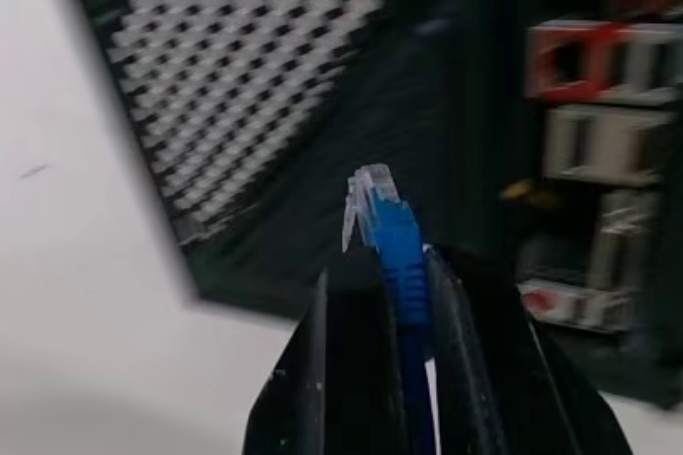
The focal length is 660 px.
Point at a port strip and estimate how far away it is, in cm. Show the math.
Location: (610, 125)
Edges: (545, 141), (660, 149)
Apparent size = sqrt((660 - 545)^2 + (149 - 141)^2) = 115 px
Actual size: about 2.8 cm
Distance = focal length * actual size / apparent size = 660 * 2.8 / 115 = 16.1 cm
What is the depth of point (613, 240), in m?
0.186
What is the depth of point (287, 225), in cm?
23.4
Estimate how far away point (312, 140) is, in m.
0.203
